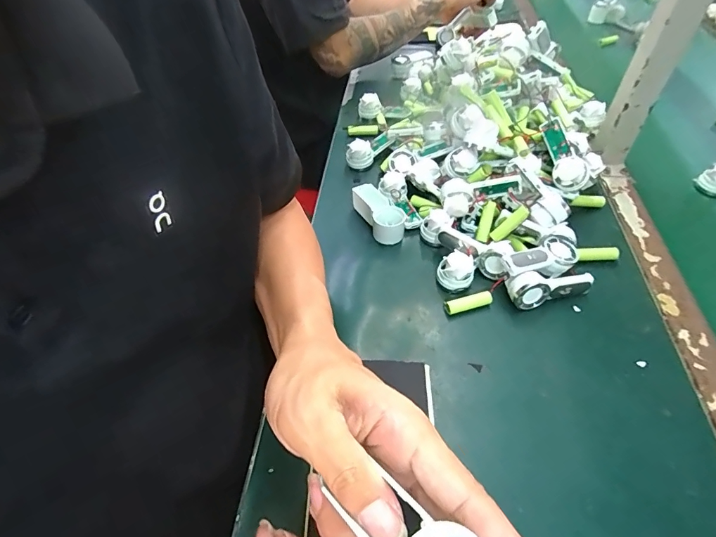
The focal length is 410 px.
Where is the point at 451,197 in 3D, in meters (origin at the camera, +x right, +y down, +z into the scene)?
(0.116, -0.088, 0.511)

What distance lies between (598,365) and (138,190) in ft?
1.420

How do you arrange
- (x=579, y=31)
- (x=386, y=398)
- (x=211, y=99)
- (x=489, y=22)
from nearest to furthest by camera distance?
(x=386, y=398)
(x=211, y=99)
(x=489, y=22)
(x=579, y=31)

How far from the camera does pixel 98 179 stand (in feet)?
0.714

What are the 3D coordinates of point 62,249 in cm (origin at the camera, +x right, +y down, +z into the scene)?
(-15.2, -1.0, 21.2)

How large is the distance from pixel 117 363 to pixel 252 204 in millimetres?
142

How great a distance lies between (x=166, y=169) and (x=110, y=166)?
31mm

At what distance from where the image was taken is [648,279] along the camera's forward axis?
0.493m

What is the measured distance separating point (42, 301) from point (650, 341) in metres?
0.517

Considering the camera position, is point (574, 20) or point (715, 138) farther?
point (574, 20)

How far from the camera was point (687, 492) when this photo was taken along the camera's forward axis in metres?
0.333

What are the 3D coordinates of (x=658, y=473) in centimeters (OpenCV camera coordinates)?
(25.1, 17.1, 34.5)

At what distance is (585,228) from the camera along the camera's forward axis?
557mm

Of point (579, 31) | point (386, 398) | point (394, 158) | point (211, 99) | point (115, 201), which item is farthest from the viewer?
point (579, 31)

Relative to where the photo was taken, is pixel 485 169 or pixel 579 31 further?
pixel 579 31

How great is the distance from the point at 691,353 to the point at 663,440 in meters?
0.109

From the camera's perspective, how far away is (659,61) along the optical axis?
553 millimetres

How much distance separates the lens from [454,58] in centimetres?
62.2

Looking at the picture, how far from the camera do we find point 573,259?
0.468 meters

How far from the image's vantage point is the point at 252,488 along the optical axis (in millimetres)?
341

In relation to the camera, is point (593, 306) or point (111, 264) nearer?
point (111, 264)

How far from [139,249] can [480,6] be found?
1.008 meters

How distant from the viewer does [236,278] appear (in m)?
0.337
